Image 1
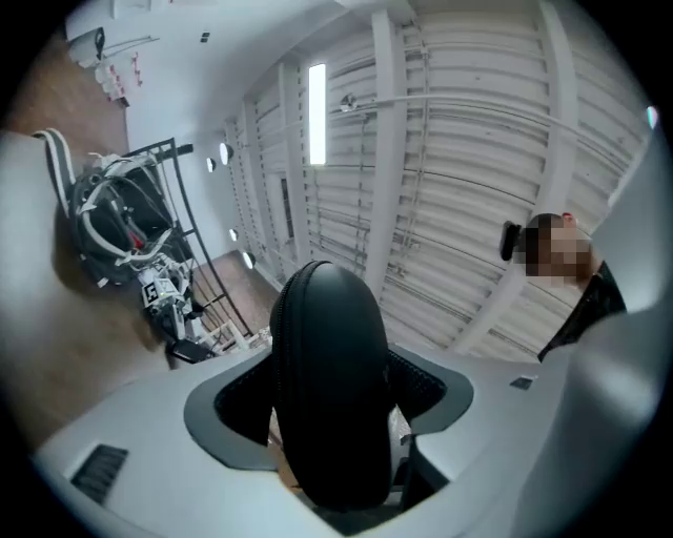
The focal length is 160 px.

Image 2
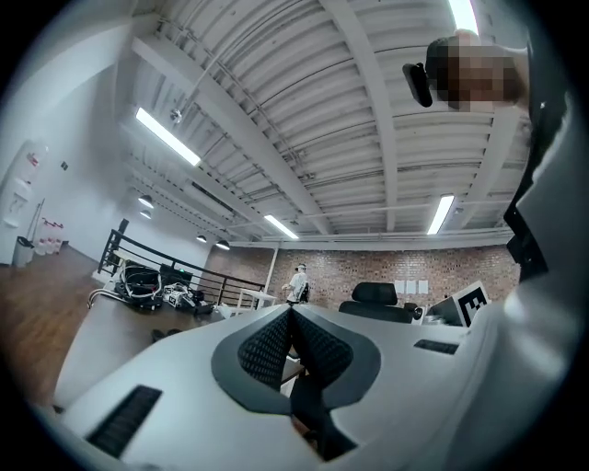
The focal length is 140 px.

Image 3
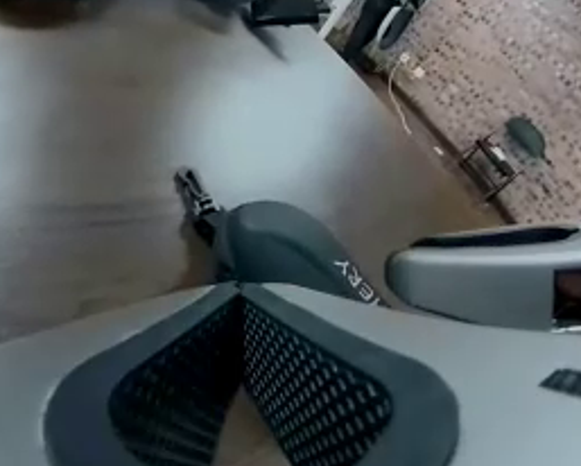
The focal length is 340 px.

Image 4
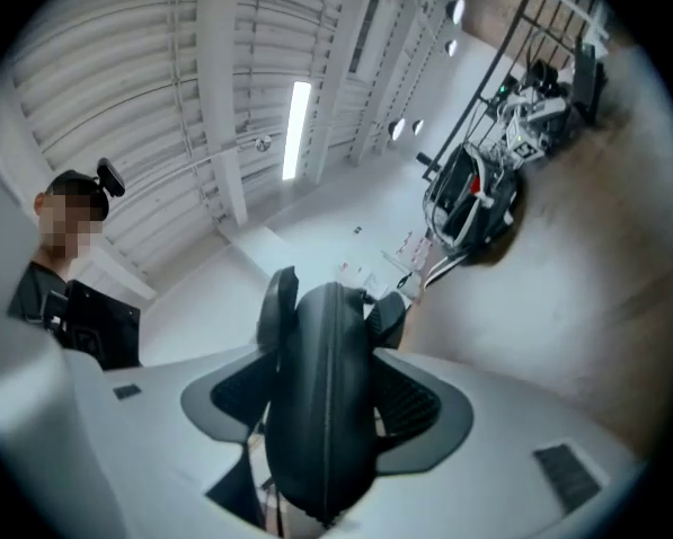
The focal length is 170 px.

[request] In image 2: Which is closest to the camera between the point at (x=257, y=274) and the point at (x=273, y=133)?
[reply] the point at (x=273, y=133)
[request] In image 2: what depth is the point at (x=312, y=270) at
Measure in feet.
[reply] 12.8 ft
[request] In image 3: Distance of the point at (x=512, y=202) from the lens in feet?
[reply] 10.0 ft
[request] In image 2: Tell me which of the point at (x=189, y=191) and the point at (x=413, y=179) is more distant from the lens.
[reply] the point at (x=189, y=191)
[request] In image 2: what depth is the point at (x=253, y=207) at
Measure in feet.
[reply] 12.8 ft
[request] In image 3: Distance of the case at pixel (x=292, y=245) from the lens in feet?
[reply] 0.6 ft
